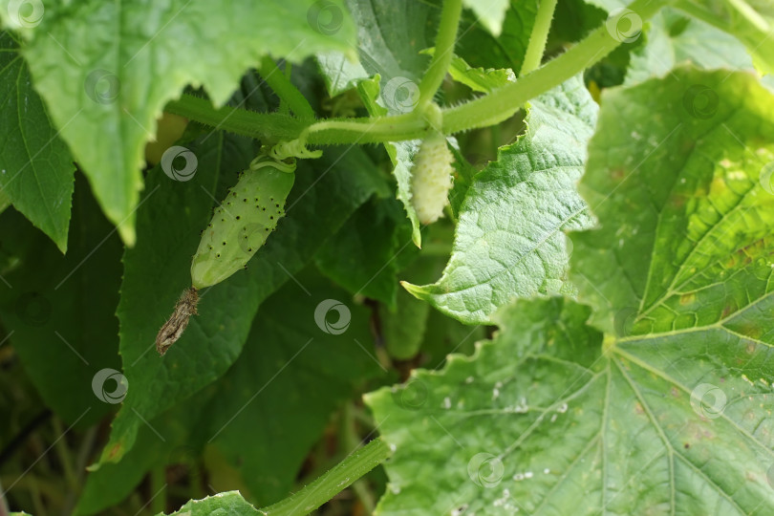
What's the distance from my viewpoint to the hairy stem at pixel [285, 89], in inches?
15.3 in
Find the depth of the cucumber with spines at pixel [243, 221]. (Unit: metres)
0.369 m
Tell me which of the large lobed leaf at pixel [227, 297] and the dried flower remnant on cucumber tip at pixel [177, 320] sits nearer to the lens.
The dried flower remnant on cucumber tip
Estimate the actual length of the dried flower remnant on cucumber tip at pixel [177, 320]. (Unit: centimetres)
2.4 cm
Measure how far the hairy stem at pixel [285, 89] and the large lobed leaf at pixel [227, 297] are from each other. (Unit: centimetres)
9.1 cm
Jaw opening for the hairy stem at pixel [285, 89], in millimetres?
6 mm
